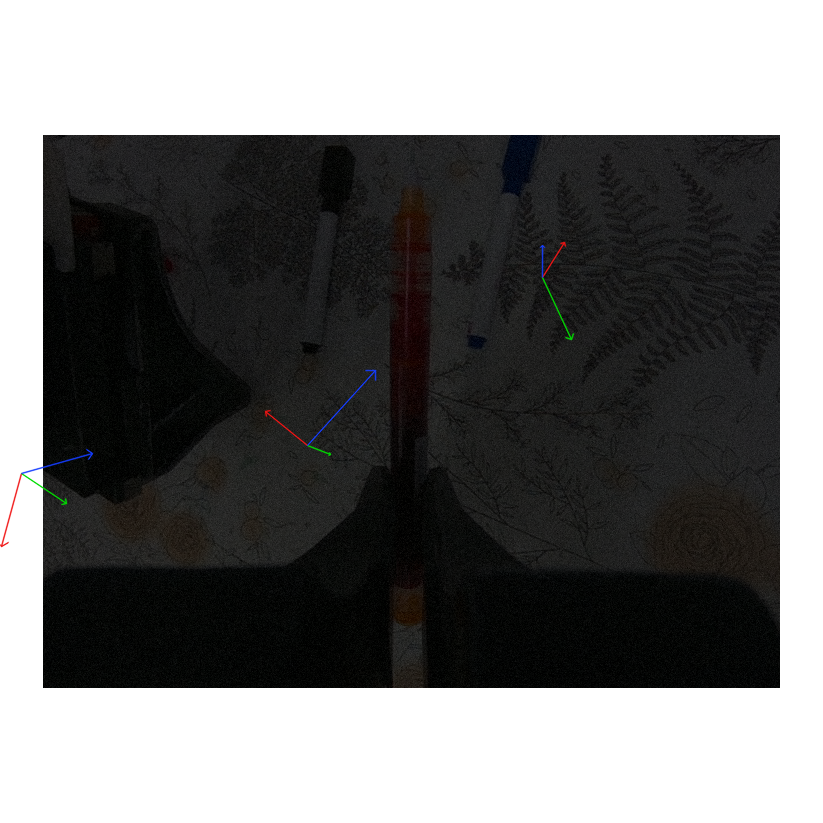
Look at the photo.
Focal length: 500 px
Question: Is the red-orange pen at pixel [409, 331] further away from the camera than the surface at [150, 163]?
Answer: No

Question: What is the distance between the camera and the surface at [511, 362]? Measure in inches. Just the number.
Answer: 9.0

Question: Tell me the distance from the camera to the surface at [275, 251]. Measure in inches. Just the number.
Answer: 10.5

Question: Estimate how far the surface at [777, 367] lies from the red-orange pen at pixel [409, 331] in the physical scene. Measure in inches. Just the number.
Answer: 6.7

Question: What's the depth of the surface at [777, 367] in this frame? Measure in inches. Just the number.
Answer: 7.8

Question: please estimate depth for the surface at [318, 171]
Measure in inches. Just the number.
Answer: 10.3

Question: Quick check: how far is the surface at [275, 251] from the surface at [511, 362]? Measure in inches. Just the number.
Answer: 5.5

